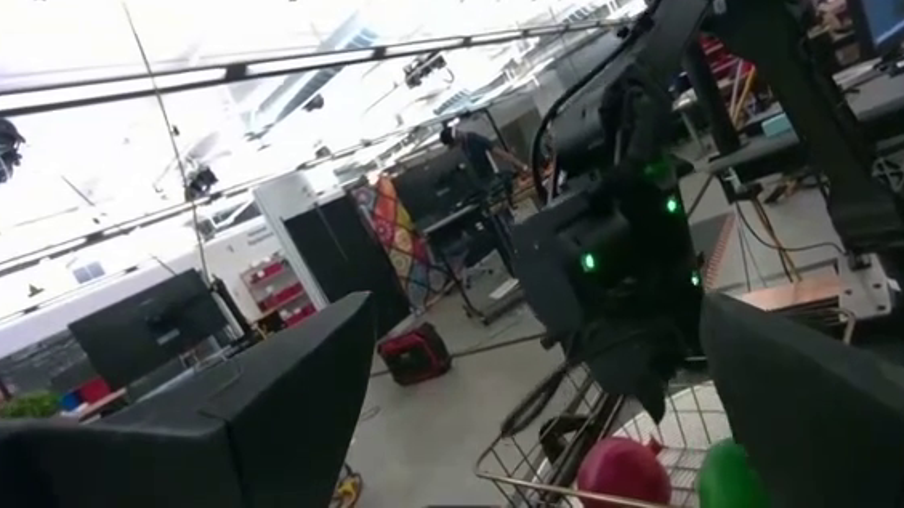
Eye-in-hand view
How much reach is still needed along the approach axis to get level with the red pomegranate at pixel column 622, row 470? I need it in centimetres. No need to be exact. 25cm.
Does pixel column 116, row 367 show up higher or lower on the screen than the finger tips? Pixel column 116, row 367 is lower in the photo.
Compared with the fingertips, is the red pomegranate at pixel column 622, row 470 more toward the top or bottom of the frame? The red pomegranate at pixel column 622, row 470 is nearer the bottom of the frame than the fingertips.
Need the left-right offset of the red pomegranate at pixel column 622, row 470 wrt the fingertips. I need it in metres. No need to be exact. From here, 0.10m right.
